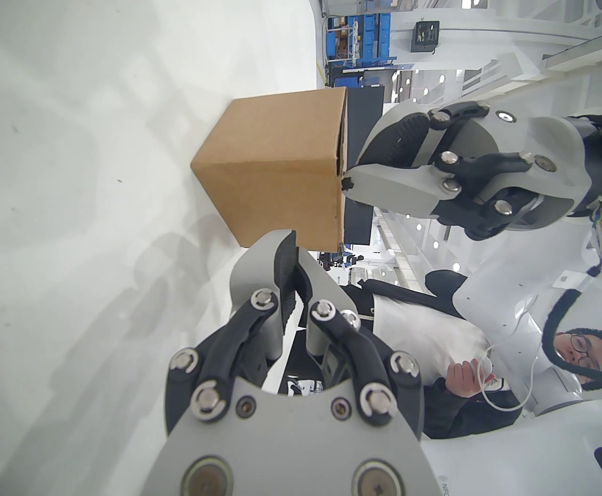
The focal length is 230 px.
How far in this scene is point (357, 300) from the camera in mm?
835

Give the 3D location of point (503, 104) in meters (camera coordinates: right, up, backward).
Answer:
(0.122, 0.086, -0.119)

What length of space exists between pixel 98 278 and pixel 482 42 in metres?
7.854

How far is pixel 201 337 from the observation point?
144 millimetres

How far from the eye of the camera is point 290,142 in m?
0.116

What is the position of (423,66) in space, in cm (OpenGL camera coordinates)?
(331.2, 472.9, -541.4)

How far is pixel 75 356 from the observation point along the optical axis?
7.1 centimetres

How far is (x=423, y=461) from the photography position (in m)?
0.048

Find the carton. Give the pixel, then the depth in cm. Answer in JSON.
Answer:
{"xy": [273, 173], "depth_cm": 11.6}

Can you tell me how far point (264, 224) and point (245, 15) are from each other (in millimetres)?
180

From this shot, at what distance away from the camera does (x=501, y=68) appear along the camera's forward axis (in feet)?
14.774

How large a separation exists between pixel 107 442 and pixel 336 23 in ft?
24.538

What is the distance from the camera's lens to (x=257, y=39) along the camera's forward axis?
0.651 ft

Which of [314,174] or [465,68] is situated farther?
[465,68]

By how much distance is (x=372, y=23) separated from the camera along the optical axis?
4.983 m

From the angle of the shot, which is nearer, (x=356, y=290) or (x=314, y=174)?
(x=314, y=174)

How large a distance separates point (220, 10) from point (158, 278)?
17.9cm

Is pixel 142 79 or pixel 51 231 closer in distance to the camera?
pixel 51 231
